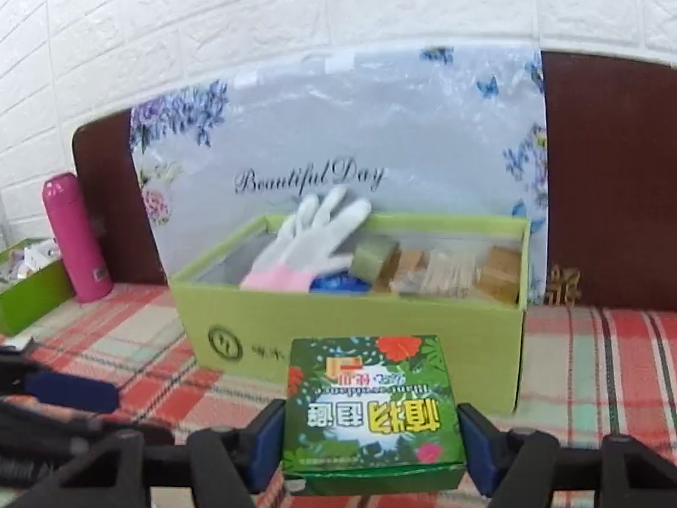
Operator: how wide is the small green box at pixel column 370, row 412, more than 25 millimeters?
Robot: yep
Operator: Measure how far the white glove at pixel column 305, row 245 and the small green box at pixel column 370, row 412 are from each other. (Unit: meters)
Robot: 0.258 meters
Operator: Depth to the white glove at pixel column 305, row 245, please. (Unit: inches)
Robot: 14.5 inches
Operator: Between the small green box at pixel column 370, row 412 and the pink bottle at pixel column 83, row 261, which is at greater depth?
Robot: the pink bottle
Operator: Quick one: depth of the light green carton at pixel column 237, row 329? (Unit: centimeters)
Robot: 32.8 centimeters
